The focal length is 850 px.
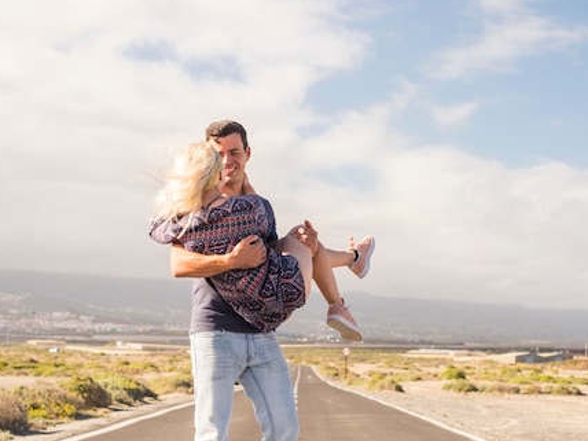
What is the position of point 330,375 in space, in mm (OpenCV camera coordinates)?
(2980, 12763, 69558)

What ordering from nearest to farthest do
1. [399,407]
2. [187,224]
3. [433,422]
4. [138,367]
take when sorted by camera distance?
1. [187,224]
2. [433,422]
3. [399,407]
4. [138,367]

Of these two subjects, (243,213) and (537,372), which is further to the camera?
(537,372)

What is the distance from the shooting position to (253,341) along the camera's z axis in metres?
4.09

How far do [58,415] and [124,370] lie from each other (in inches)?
1848

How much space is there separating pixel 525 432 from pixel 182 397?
15.0 m

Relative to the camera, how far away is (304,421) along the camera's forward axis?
1804 centimetres

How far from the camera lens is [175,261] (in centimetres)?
402

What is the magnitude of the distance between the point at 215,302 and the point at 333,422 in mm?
14234

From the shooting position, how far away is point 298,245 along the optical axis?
13.9ft

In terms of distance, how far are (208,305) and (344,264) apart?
3.21 feet

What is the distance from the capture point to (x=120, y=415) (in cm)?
1917

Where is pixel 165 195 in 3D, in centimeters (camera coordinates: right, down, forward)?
(-62, -12, 406)

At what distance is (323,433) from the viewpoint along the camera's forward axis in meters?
14.9

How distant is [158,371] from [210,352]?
6222cm

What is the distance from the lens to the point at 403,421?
18732 millimetres

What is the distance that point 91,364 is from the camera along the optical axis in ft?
237

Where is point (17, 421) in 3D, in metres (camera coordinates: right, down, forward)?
(-4.93, 3.58, 14.76)

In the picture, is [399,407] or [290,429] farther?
[399,407]

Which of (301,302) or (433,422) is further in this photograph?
(433,422)

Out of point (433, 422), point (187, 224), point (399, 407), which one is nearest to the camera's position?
point (187, 224)

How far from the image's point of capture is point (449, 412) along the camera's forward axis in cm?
2590

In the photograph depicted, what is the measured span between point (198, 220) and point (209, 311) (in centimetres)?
45
